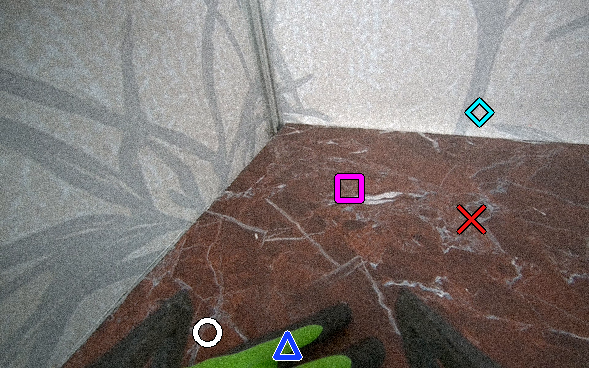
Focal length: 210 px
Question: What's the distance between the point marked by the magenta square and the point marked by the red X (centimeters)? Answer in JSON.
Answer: {"estimate_cm": 14.2}

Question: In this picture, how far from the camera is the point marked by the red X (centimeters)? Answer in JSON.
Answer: {"estimate_cm": 23.5}

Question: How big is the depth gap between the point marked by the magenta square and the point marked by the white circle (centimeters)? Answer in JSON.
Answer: {"estimate_cm": 11.3}

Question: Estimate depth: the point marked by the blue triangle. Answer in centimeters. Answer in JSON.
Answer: {"estimate_cm": 15.4}

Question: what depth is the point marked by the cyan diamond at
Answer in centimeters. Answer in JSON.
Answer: {"estimate_cm": 36.3}

